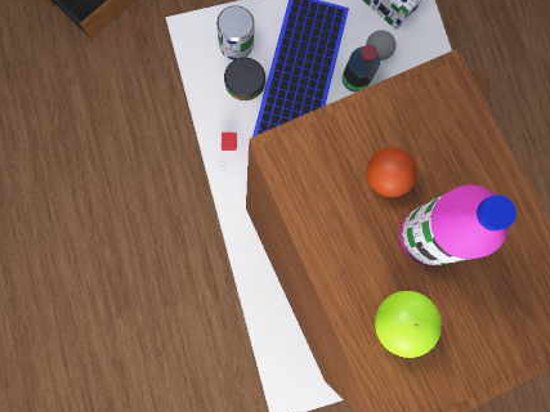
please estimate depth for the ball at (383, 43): ~4.3 ft
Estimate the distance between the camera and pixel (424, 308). ~2.2 ft
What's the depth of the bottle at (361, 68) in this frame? ~4.0 ft
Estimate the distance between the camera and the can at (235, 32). ~4.1 ft
